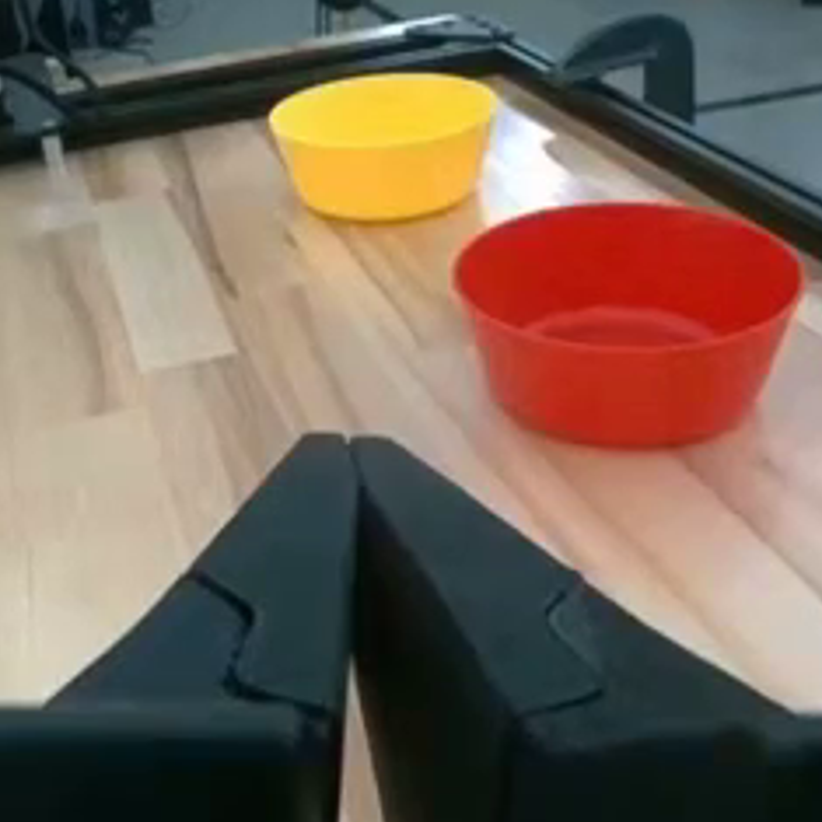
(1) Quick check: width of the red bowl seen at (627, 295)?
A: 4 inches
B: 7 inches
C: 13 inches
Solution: A: 4 inches
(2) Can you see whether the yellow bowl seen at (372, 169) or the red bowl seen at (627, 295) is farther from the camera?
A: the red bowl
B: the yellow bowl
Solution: B: the yellow bowl
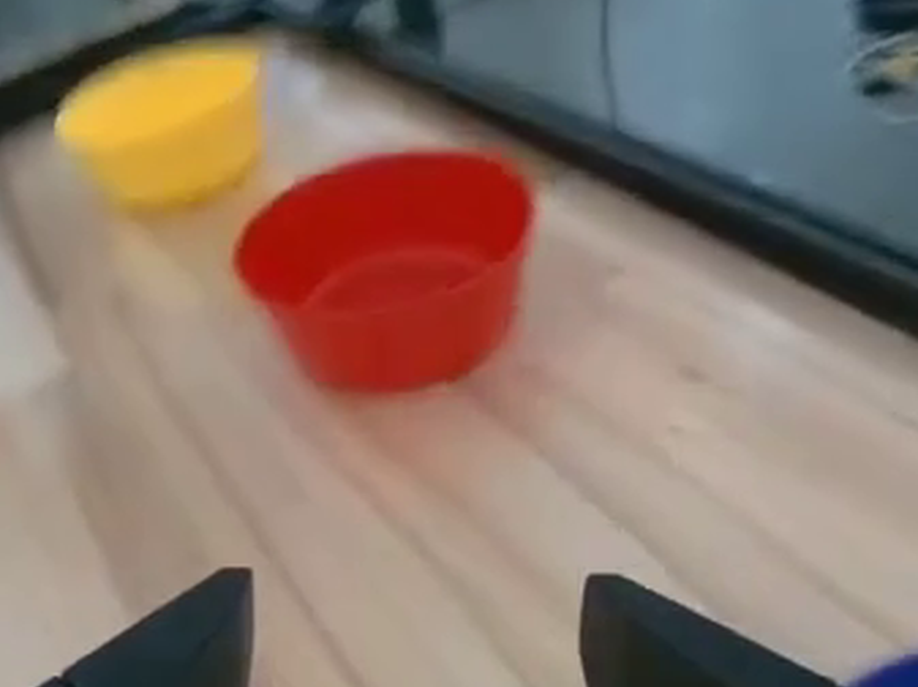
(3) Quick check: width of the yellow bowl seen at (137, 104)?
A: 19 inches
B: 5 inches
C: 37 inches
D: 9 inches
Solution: B: 5 inches
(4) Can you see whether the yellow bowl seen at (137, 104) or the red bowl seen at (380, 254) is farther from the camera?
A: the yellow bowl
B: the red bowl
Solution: A: the yellow bowl
